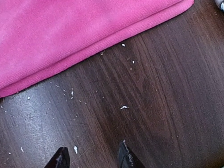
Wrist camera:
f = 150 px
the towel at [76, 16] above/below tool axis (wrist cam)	8.1 centimeters up
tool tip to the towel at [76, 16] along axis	10.1 centimeters
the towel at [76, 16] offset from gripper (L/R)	1.8 centimeters left
